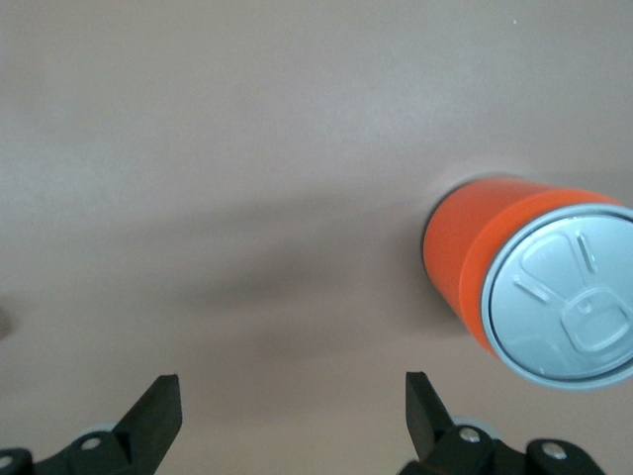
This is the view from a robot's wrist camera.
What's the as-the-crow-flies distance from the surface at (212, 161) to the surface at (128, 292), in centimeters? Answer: 23.7 centimeters
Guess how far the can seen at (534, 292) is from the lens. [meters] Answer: 0.321 meters
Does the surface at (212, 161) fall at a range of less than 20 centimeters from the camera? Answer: No
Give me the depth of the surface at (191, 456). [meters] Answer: 0.627 meters
